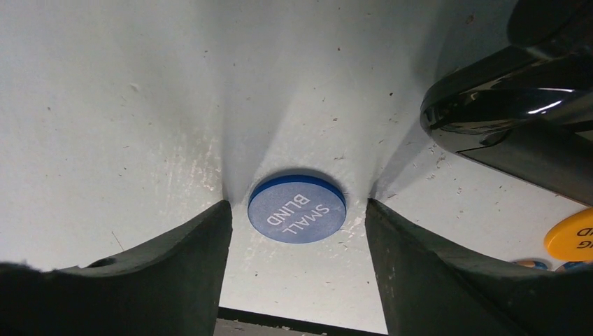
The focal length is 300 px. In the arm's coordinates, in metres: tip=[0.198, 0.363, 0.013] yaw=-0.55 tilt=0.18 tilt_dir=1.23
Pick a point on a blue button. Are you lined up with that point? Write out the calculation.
Blue button: at (297, 204)
Spot straight below the gripper: (297, 203)
Offset right in the image ~ -0.001 m
Offset up in the image ~ 0.003 m
Image right, in the arm's axes = (cos(yaw), sin(yaw)) = (cos(-0.55), sin(-0.55)) = (0.853, -0.523)
Image up, in the arm's axes = (-sin(yaw), cos(yaw)) = (0.523, 0.853)
Move = offset right * image right + offset up * image up = -0.001 * (0.853, -0.523) + 0.003 * (0.523, 0.853) = (0.001, 0.003) m
Goal = tip + move = (0.198, 0.363) + (0.001, 0.003) = (0.199, 0.366) m
Length of the move = sqrt(0.001**2 + 0.003**2) = 0.003 m
Lined up (within 0.02 m)? 0.003 < 0.02, so yes
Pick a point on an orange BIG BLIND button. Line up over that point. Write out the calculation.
Orange BIG BLIND button: at (569, 237)
Spot straight below the gripper: (297, 203)
Offset right in the image ~ 0.148 m
Offset up in the image ~ -0.024 m
Image right, in the arm's axes = (cos(yaw), sin(yaw)) = (cos(-0.55), sin(-0.55)) = (0.853, -0.523)
Image up, in the arm's axes = (-sin(yaw), cos(yaw)) = (0.523, 0.853)
Move = offset right * image right + offset up * image up = 0.148 * (0.853, -0.523) + (-0.024) * (0.523, 0.853) = (0.114, -0.098) m
Goal = tip + move = (0.198, 0.363) + (0.114, -0.098) = (0.312, 0.265) m
Length of the move = sqrt(0.114**2 + (-0.098)**2) = 0.150 m
Lined up already (within 0.02 m)? 0.150 >= 0.02, so no
